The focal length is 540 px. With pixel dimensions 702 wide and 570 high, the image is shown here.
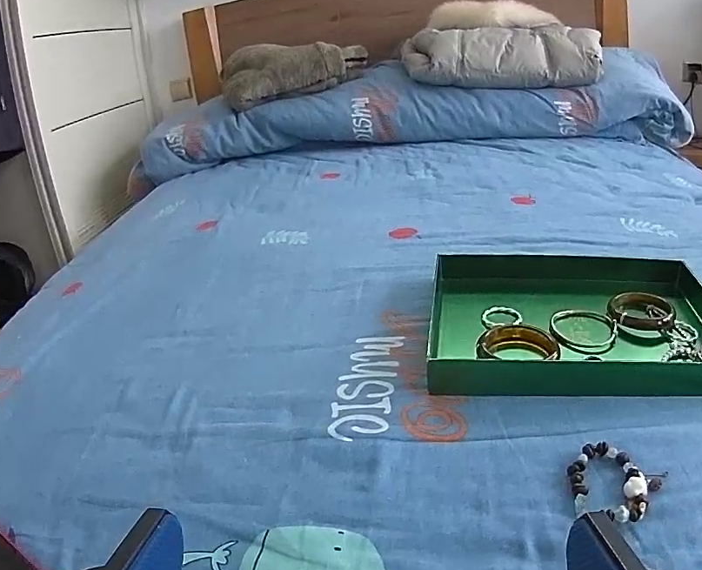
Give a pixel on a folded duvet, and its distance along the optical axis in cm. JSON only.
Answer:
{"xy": [416, 109], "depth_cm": 135.5}

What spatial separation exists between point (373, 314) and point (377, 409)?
0.528 feet

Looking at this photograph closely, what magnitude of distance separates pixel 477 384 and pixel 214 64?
1.75 meters

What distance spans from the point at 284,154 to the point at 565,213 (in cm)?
86.5

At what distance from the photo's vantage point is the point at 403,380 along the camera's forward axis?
1.494ft

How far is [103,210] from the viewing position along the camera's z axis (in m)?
1.61

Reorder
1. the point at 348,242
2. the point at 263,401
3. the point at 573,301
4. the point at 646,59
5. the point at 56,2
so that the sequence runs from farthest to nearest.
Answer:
the point at 646,59 → the point at 56,2 → the point at 348,242 → the point at 573,301 → the point at 263,401

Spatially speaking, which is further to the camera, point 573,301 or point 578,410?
point 573,301

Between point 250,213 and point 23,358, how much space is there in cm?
49.0

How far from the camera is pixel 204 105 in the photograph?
1535mm

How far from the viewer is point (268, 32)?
1749mm

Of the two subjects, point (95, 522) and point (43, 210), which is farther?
point (43, 210)

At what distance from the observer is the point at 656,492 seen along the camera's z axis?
0.993ft

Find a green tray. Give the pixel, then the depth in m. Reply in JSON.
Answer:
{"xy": [590, 376], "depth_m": 0.396}

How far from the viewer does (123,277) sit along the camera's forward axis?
0.81 meters

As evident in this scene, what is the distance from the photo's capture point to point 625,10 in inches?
60.51

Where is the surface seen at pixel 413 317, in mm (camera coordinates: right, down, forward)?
(65, 33, 555)

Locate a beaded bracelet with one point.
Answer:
(613, 483)

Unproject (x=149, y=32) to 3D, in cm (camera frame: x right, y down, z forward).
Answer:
(-77.8, -100.2, 182.0)

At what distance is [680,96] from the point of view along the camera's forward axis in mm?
1688
